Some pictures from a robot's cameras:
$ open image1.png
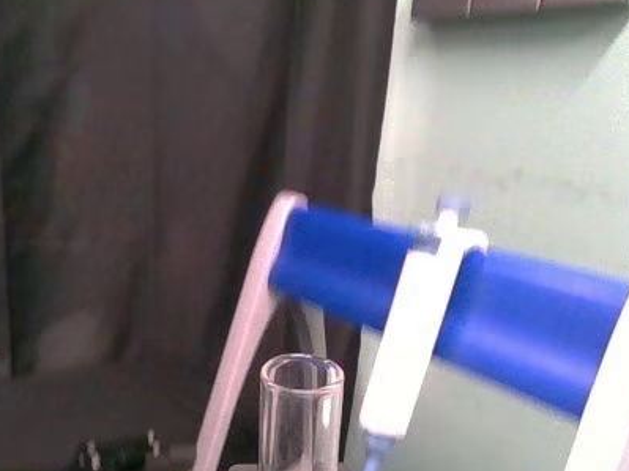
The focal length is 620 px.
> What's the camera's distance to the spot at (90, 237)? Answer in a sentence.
Relative to the camera, the spot at (90, 237) sits at a depth of 741mm.
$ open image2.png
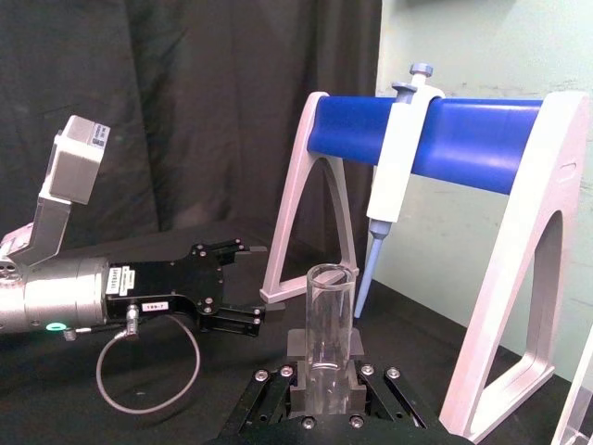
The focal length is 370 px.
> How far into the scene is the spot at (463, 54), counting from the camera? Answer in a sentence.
The distance from the camera to the spot at (463, 54) is 679mm.
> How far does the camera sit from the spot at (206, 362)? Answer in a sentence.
In camera coordinates, the spot at (206, 362) has a depth of 395mm.
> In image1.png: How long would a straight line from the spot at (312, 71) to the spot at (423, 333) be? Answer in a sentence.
The real-world distance between the spot at (312, 71) and the spot at (423, 333) is approximately 551mm.
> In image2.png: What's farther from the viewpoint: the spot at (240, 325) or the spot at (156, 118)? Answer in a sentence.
When the spot at (240, 325) and the spot at (156, 118) are compared by camera distance, the farther is the spot at (156, 118).
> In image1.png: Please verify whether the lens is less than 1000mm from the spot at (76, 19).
yep
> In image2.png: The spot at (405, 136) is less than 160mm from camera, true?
nope
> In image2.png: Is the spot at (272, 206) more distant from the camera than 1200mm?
nope
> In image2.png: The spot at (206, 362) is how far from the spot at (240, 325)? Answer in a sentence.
The direct distance between the spot at (240, 325) and the spot at (206, 362) works out to 109mm.
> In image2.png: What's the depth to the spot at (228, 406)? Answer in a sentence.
The distance between the camera and the spot at (228, 406) comes out to 344mm.
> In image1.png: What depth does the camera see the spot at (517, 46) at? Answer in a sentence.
Seen from the camera, the spot at (517, 46) lies at a depth of 776mm.
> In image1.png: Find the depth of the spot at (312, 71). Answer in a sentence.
The distance between the camera and the spot at (312, 71) comes out to 829mm.
